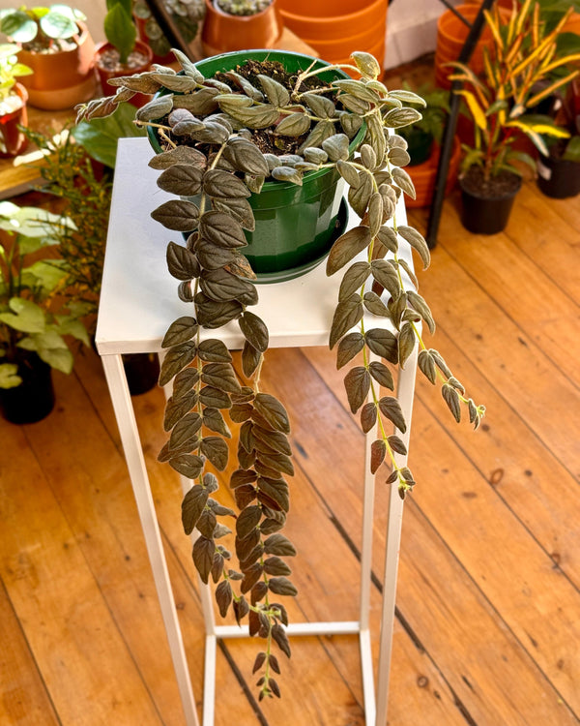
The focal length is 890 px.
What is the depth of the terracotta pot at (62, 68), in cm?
192.8
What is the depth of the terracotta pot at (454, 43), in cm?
242.0
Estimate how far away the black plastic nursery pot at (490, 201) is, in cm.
227.3
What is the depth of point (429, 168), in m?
2.338
